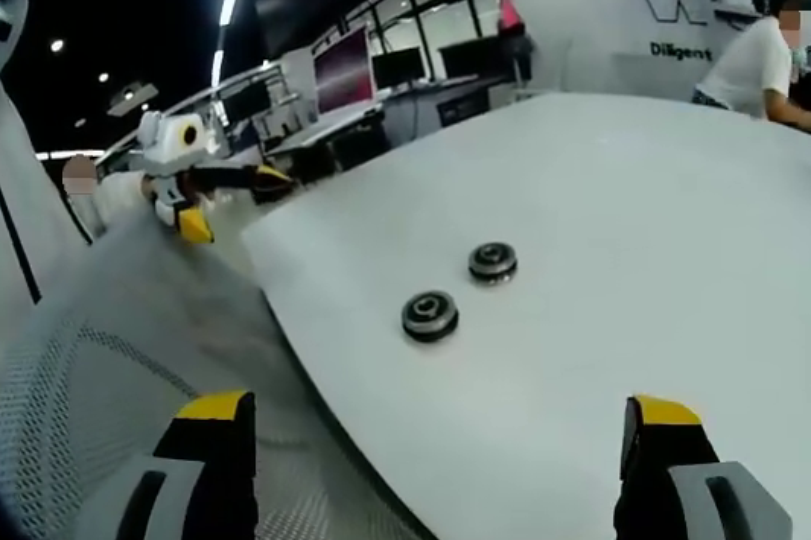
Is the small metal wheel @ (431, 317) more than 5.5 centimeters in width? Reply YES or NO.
NO
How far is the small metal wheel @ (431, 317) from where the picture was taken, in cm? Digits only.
23.0
